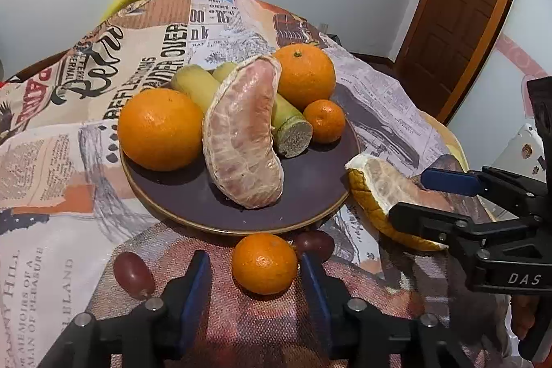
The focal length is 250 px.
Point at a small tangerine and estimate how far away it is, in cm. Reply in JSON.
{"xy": [264, 263], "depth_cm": 11.4}
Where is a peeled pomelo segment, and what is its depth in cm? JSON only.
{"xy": [246, 135], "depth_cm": 14.8}
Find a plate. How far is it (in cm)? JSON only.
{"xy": [183, 192], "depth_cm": 16.1}
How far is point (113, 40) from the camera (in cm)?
33.1
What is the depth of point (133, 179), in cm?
14.9
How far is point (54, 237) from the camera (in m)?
0.122
